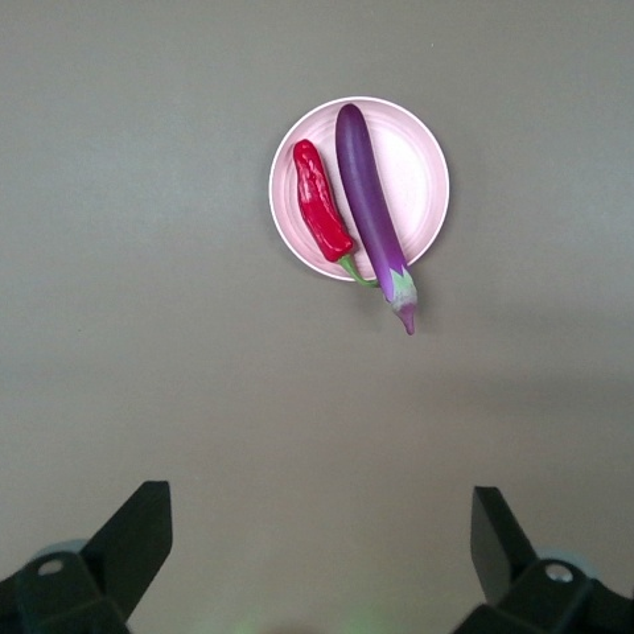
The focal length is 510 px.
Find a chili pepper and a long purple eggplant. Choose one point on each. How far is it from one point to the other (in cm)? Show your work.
Chili pepper: pixel (337, 245), depth ≈ 55.9 cm
Long purple eggplant: pixel (357, 161), depth ≈ 54.0 cm
Offset across the image ≈ 8.8 cm
Depth offset = 55.9 − 54.0 = 1.9 cm
Distance = √(offset across the image² + depth offset²) = √(8.8² + 1.9²) = 9.0 cm
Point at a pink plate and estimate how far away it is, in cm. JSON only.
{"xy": [410, 157], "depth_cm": 57.5}
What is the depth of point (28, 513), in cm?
66.5
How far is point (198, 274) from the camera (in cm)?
61.0
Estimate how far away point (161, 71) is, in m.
0.574
